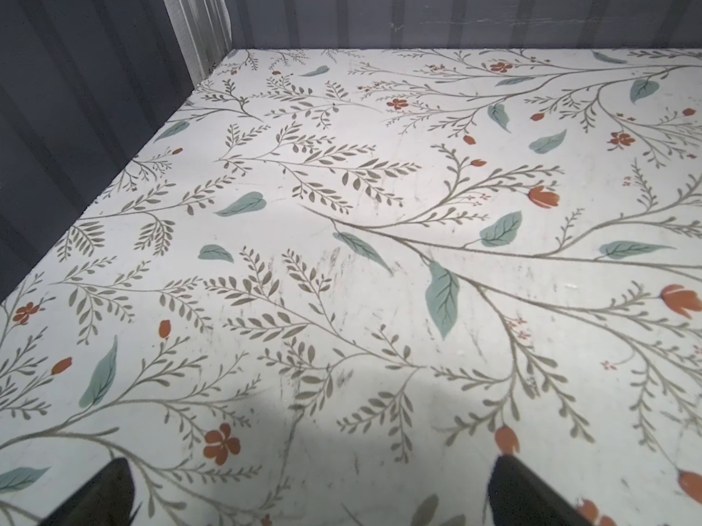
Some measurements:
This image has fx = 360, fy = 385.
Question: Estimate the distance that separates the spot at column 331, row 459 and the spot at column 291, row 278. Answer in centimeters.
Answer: 8.4 cm.

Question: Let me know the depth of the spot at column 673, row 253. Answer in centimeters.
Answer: 18.8 cm.

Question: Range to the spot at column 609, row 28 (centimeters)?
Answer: 34.9 cm.

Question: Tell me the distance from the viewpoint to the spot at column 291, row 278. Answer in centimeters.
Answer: 18.7 cm.

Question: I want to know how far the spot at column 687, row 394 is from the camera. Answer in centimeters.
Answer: 14.7 cm.

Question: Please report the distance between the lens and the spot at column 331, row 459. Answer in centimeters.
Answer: 13.4 cm.

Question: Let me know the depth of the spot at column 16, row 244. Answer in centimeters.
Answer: 24.0 cm.

